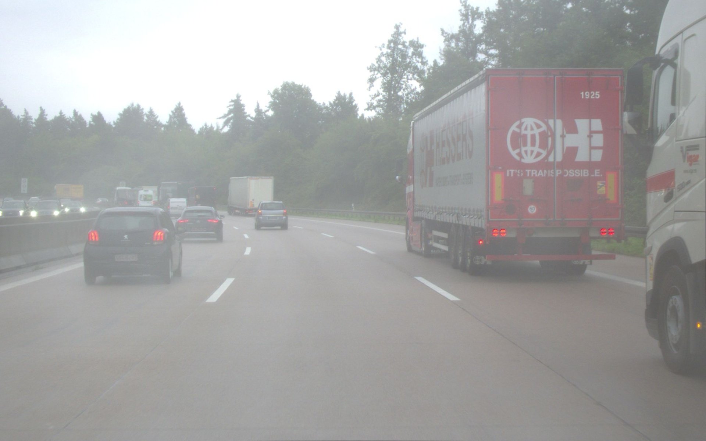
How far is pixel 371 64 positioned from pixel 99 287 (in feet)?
20.1

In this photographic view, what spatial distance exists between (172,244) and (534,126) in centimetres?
668

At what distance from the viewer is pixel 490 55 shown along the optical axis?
22.3m

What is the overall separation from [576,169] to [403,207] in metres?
3.13

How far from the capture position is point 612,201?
22.4m

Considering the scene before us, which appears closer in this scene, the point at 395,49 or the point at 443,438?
the point at 443,438

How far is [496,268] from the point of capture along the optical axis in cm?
2244

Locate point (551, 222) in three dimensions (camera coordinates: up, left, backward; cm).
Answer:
(-12, -357, -2238)

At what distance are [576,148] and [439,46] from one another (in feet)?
9.84

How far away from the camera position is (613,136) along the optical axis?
22262 mm

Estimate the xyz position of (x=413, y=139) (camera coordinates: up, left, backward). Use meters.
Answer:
(1.36, -1.11, -22.52)

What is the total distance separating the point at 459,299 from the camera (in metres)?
19.7

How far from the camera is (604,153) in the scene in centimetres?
2236

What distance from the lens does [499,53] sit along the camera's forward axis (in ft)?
73.3

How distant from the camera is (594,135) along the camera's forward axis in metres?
22.3

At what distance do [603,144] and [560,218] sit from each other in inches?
59.7

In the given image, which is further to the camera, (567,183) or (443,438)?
(567,183)

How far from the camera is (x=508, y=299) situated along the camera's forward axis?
22.3 metres

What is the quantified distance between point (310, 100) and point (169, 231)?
3402mm

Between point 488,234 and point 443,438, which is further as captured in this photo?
point 488,234

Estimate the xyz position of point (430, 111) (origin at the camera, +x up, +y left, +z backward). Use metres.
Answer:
(1.86, -1.42, -22.40)
